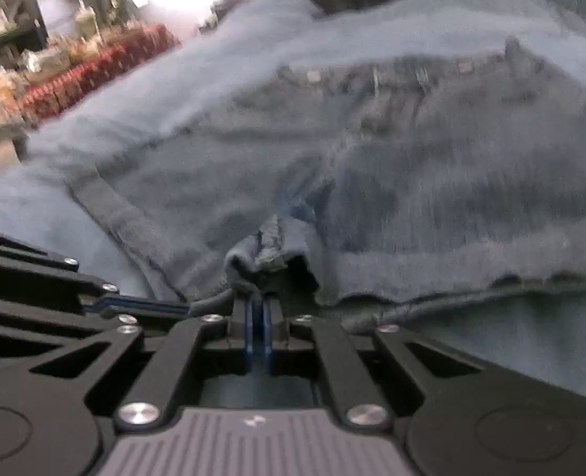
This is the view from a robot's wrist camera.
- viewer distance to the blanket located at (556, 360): 12.8 centimetres.
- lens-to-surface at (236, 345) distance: 9.5 centimetres.
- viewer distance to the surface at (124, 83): 62.4 centimetres.
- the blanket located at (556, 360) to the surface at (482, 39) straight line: 48.0 centimetres.
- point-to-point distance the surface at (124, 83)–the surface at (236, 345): 68.1 centimetres.
